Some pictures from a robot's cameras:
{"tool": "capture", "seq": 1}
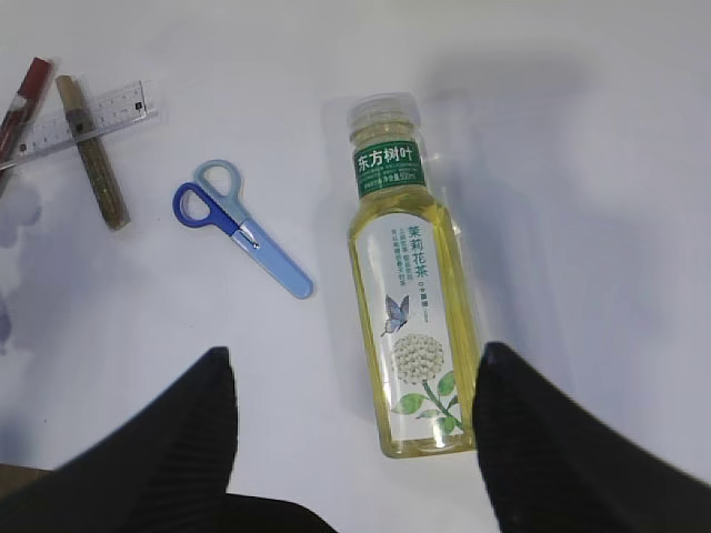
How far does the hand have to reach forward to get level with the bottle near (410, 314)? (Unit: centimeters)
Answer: Approx. 14.5 cm
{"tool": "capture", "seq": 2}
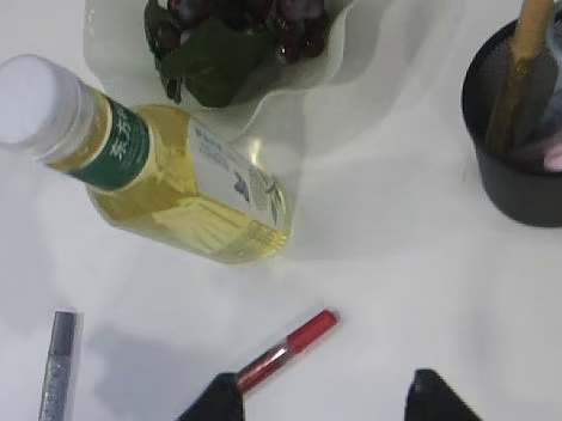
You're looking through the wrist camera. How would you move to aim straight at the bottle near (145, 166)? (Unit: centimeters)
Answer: 7.9 cm to the left, 0.1 cm up
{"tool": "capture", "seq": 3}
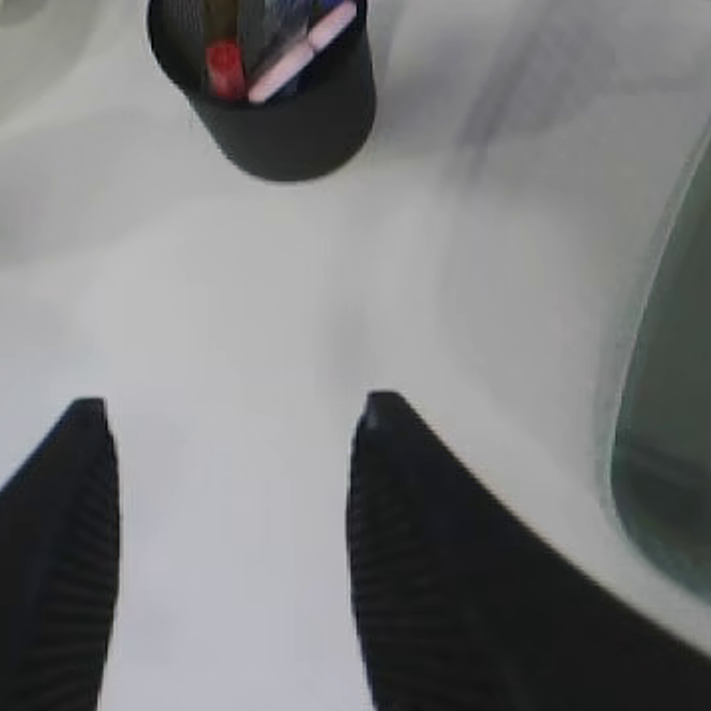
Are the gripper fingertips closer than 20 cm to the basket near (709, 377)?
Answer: No
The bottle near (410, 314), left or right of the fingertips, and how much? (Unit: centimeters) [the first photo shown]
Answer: 3.3 cm to the right
